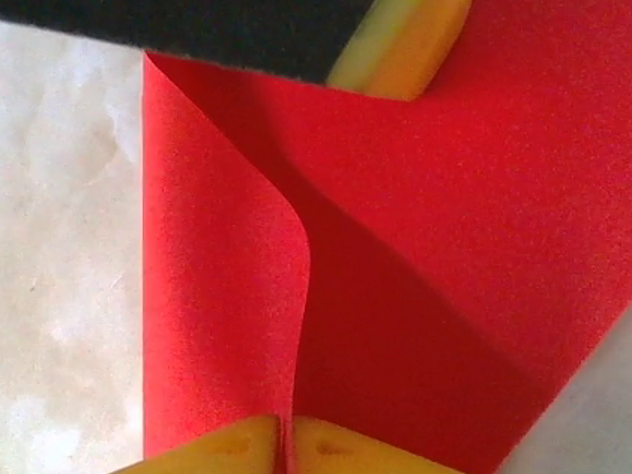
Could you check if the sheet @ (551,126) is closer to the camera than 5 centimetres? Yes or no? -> No.
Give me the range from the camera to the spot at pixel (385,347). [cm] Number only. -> 9.4
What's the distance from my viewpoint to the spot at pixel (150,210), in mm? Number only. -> 118
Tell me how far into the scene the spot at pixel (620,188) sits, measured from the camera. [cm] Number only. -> 8.3
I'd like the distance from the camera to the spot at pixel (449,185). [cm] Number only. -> 9.3
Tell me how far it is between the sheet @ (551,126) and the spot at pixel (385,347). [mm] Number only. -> 41
